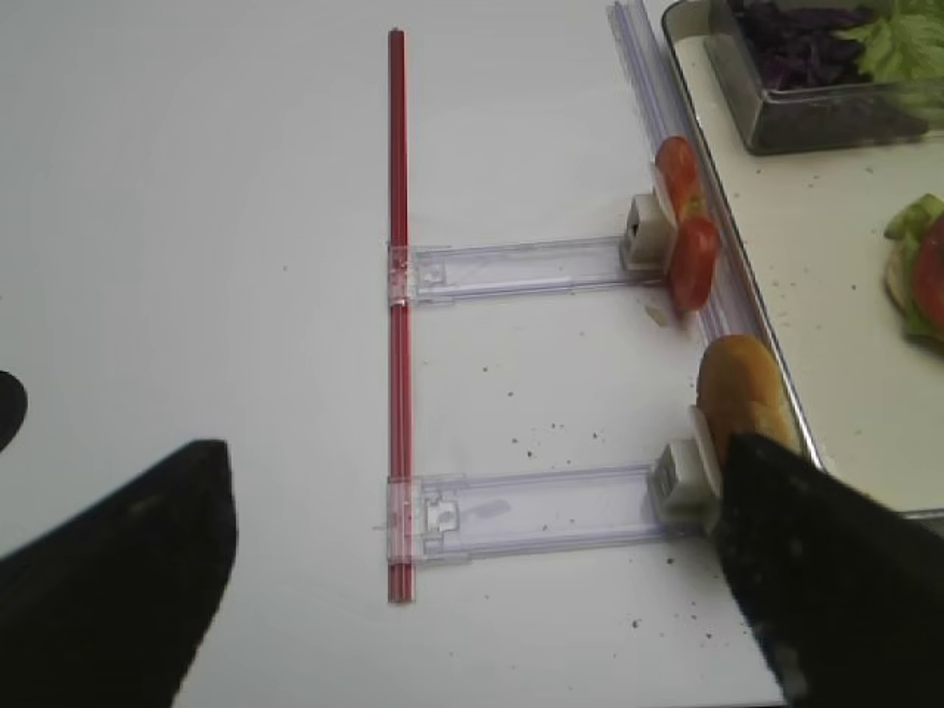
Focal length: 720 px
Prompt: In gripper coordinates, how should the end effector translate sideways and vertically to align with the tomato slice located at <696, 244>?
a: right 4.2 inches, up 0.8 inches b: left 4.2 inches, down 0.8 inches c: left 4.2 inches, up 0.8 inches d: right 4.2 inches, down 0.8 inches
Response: d

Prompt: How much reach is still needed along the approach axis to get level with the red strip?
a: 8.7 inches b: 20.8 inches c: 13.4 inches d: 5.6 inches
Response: a

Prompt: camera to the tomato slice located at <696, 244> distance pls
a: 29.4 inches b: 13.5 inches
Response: b

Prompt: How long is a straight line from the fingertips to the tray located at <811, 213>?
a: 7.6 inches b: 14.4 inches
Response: b

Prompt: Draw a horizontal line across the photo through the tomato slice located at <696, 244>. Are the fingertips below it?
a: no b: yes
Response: b

